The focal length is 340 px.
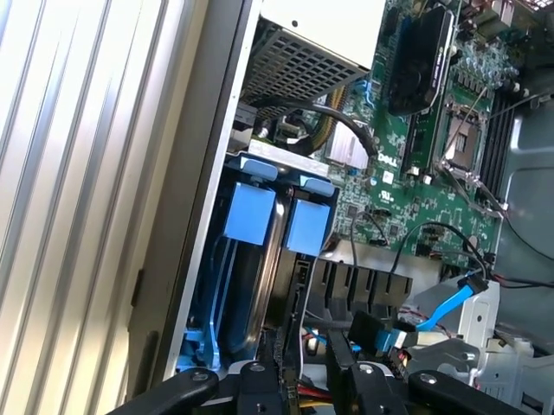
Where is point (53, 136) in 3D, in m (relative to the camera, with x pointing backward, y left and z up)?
(-0.265, 0.175, 0.059)

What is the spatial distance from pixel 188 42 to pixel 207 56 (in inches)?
4.46

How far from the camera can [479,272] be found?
391 mm

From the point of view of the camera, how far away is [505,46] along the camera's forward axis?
43.3 cm

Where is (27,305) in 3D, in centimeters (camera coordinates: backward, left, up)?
(-26.2, 19.4, -7.3)

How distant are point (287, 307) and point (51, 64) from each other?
260 mm

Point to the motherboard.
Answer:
(433, 173)

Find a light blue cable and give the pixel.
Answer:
(450,303)

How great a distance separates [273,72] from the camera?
0.198m

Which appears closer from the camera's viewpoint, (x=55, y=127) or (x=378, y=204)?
(x=55, y=127)

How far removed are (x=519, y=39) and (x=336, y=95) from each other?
35.1 centimetres

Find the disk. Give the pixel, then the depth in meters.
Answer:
[251, 214], 0.161 meters

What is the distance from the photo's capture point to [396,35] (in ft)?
1.186

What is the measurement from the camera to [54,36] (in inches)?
10.36

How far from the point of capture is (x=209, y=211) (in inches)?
5.53

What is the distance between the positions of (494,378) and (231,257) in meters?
0.307

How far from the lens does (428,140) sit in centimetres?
34.9

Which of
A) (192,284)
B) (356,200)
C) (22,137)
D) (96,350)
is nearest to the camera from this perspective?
(192,284)

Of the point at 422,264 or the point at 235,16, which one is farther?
the point at 422,264

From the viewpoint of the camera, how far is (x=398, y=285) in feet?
0.922
